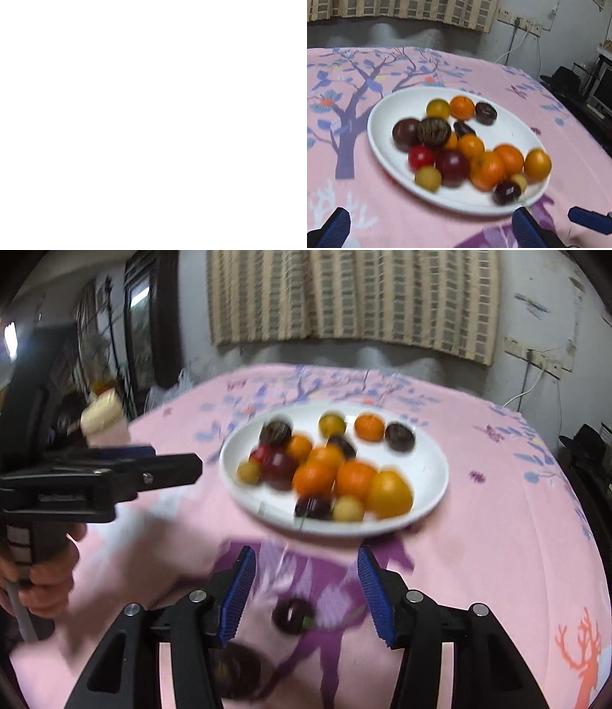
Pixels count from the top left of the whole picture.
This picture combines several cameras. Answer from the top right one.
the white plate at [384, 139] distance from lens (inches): 9
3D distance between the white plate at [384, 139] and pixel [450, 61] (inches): 18
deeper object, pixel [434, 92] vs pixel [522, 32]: pixel [522, 32]
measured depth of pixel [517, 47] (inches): 47
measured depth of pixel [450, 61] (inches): 24
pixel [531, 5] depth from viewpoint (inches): 42
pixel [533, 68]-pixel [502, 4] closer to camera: pixel [502, 4]
